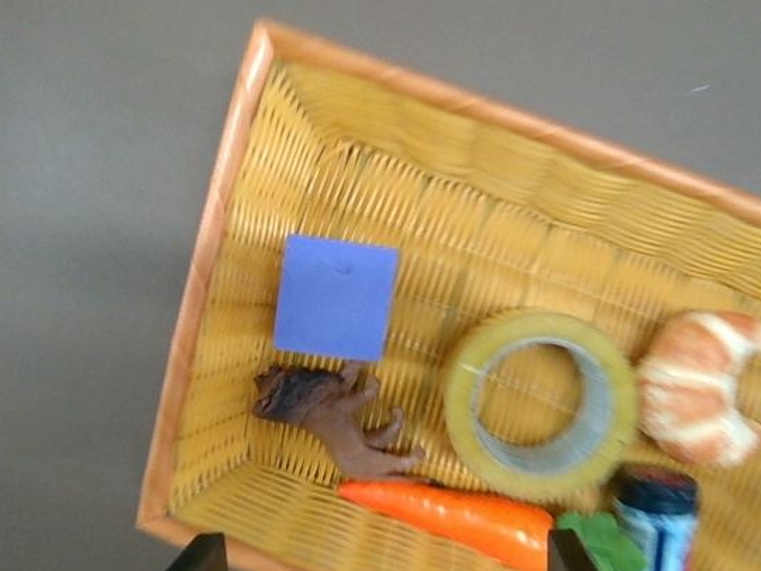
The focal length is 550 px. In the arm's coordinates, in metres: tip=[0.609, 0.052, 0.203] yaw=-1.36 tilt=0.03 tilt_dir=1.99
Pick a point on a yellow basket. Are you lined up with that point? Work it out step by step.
Yellow basket: at (510, 210)
Spot straight below the gripper: (414, 394)
Gap right in the picture ≈ 0.063 m
Gap up in the picture ≈ 0.117 m
Picture right, in the arm's axes = (cos(yaw), sin(yaw)) = (cos(-1.36), sin(-1.36)) = (0.209, -0.978)
Picture up, in the arm's axes = (-sin(yaw), cos(yaw)) = (0.978, 0.209)
Move = gap right × picture right + gap up × picture up = 0.063 × (0.209, -0.978) + 0.117 × (0.978, 0.209) = (0.128, -0.037) m
Goal = tip + move = (0.609, 0.052) + (0.128, -0.037) = (0.737, 0.015) m
Length of the move = √(0.128² + (-0.037)²) = 0.133 m
Lined up (within 0.02 m)? 0.133 ≥ 0.02, so no
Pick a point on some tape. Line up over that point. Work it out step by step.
Tape: at (572, 461)
Spot straight below the gripper: (414, 394)
Gap right in the picture ≈ 0.096 m
Gap up in the picture ≈ -0.034 m
Picture right, in the arm's axes = (cos(yaw), sin(yaw)) = (cos(-1.36), sin(-1.36)) = (0.209, -0.978)
Picture up, in the arm's axes = (-sin(yaw), cos(yaw)) = (0.978, 0.209)
Move = gap right × picture right + gap up × picture up = 0.096 × (0.209, -0.978) + (-0.034) × (0.978, 0.209) = (-0.013, -0.101) m
Goal = tip + move = (0.609, 0.052) + (-0.013, -0.101) = (0.596, -0.049) m
Length of the move = √((-0.013)² + (-0.101)²) = 0.102 m
Lined up already (within 0.02 m)? 0.102 ≥ 0.02, so no
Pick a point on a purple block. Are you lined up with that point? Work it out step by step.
Purple block: at (334, 299)
Spot straight below the gripper: (414, 394)
Gap right in the picture ≈ -0.038 m
Gap up in the picture ≈ 0.065 m
Picture right, in the arm's axes = (cos(yaw), sin(yaw)) = (cos(-1.36), sin(-1.36)) = (0.209, -0.978)
Picture up, in the arm's axes = (-sin(yaw), cos(yaw)) = (0.978, 0.209)
Move = gap right × picture right + gap up × picture up = -0.038 × (0.209, -0.978) + 0.065 × (0.978, 0.209) = (0.056, 0.051) m
Goal = tip + move = (0.609, 0.052) + (0.056, 0.051) = (0.665, 0.103) m
Length of the move = √(0.056² + 0.051²) = 0.076 m
Lined up (within 0.02 m)? 0.076 ≥ 0.02, so no
